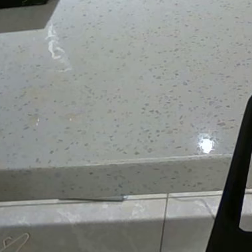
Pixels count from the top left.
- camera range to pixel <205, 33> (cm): 41
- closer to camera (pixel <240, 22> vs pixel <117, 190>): pixel <117, 190>
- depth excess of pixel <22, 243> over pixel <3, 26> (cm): 87
